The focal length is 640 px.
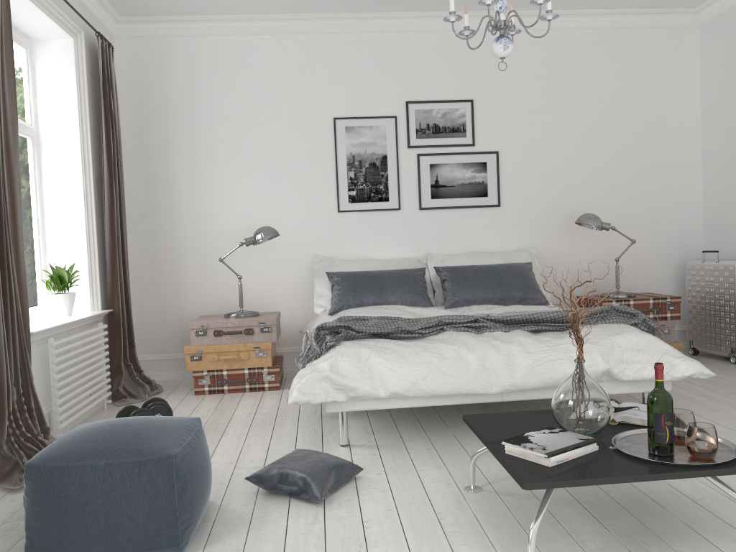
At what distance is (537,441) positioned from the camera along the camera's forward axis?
2.19m

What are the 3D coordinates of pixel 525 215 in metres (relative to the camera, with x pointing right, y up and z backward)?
(1.39, 0.54, -5.65)

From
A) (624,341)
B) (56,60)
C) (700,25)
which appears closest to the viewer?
(624,341)

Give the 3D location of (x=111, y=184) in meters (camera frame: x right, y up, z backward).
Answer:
(-1.90, 0.68, -4.72)

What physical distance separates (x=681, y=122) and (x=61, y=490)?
566 centimetres

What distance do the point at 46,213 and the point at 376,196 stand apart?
2576mm

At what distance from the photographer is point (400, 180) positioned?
554cm

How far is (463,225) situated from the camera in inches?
221

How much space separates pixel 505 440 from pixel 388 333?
5.15ft

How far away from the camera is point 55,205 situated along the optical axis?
4.52 metres

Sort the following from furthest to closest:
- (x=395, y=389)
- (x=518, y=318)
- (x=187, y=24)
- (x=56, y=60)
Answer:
(x=187, y=24) → (x=56, y=60) → (x=518, y=318) → (x=395, y=389)

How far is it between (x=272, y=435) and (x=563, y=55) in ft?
13.6

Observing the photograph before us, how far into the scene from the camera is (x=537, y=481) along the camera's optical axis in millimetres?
1932

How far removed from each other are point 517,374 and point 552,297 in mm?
2598

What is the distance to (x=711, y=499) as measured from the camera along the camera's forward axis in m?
2.49

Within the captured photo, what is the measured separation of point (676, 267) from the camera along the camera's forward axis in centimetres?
578

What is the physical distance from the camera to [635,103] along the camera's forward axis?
569cm

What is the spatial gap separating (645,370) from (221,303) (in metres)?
3.47

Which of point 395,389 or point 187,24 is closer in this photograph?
point 395,389

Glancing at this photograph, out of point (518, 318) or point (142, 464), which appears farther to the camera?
point (518, 318)

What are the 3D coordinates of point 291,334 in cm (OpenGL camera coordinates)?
(-66, -51, -552)

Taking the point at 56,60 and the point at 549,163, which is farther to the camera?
the point at 549,163

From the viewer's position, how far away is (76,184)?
453 centimetres
